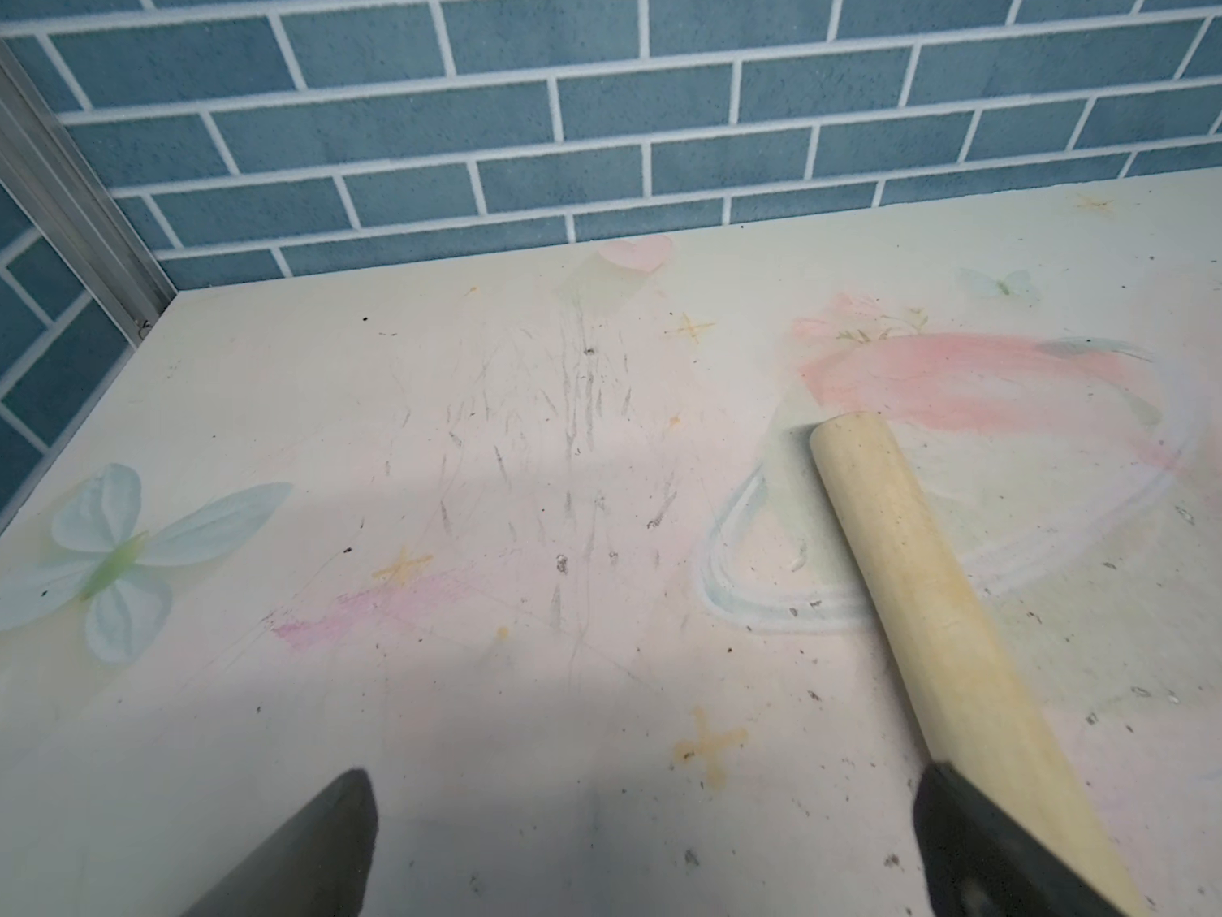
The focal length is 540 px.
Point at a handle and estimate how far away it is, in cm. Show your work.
Position in the image: (978, 711)
Endpoints: (912, 707), (1009, 654)
Apparent size = sqrt((1009 - 912)^2 + (707 - 654)^2) = 111 px
Real size: about 3.3 cm
Distance = focal length * real size / apparent size = 540 * 3.3 / 111 = 16.1 cm
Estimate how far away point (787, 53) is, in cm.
34.7
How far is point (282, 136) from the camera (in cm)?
32.0
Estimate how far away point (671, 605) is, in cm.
20.4
